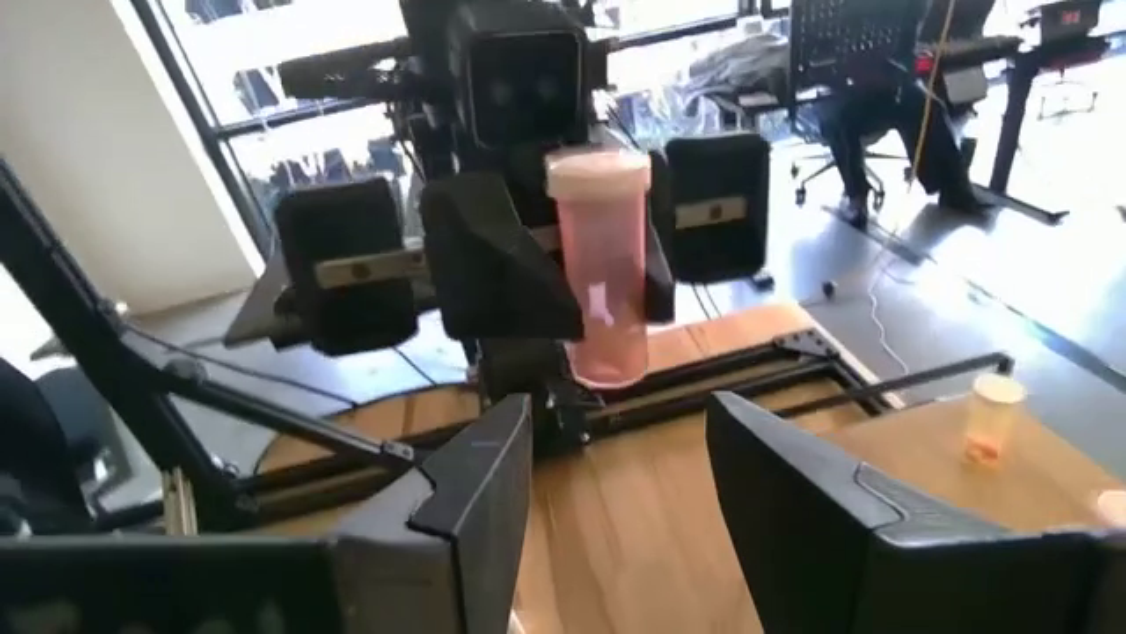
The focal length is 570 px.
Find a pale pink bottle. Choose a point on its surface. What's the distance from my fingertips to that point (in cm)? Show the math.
Where the fingertips would meet: pixel (630, 414), depth ≈ 10.9 cm
Pale pink bottle: pixel (595, 176), depth ≈ 14.0 cm
Ahead = object depth − fingertip depth = 14.0 − 10.9 = 3.1 cm
Right of the fingertips ≈ -0.6 cm
Down from the fingertips ≈ -5.3 cm
Distance = √(ahead² + right² + down²) = √(3.1² + (-0.6)² + (-5.3)²) = 6.2 cm
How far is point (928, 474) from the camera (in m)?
0.379
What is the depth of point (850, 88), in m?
2.114
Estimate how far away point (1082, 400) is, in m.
1.646
